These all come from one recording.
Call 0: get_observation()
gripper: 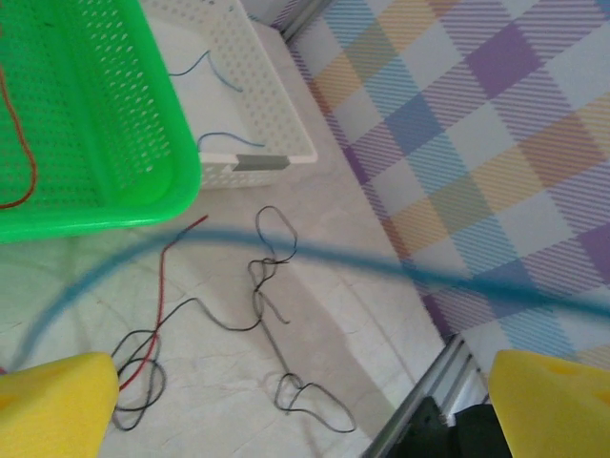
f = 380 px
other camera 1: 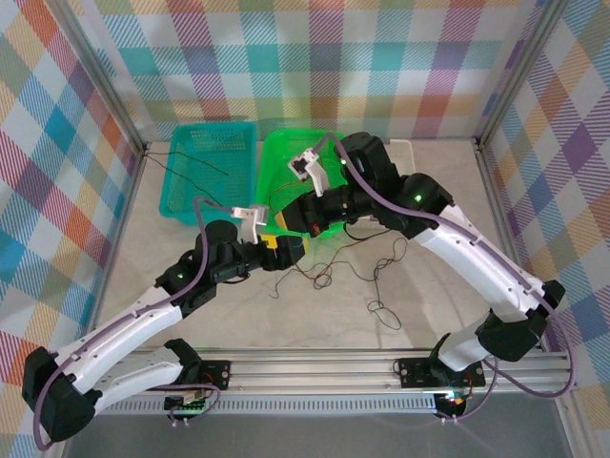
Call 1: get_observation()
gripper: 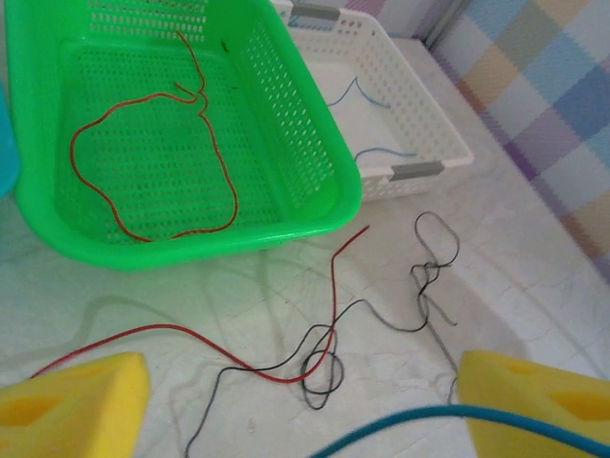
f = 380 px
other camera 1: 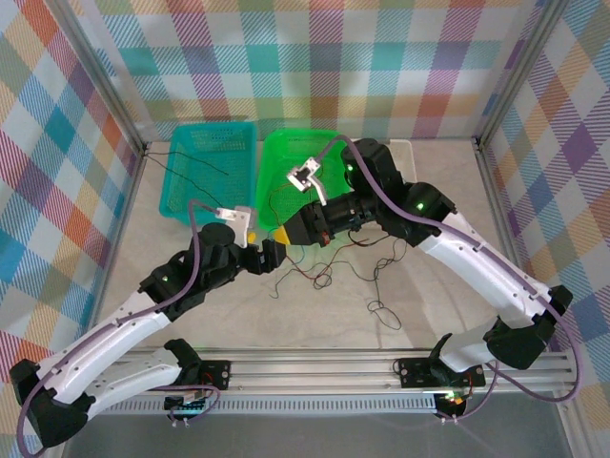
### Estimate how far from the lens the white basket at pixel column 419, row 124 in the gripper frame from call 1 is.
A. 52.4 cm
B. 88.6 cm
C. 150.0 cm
A. 52.4 cm

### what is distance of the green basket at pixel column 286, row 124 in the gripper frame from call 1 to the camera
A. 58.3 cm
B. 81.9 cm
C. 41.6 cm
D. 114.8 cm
C. 41.6 cm

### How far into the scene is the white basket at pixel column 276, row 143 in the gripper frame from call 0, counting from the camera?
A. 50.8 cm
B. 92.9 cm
A. 50.8 cm

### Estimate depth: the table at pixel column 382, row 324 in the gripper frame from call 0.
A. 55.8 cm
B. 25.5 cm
A. 55.8 cm

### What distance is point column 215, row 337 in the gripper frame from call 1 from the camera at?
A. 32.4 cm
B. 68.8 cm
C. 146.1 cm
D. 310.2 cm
A. 32.4 cm

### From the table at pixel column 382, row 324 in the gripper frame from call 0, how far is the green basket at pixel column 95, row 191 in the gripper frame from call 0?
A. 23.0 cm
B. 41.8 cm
B. 41.8 cm

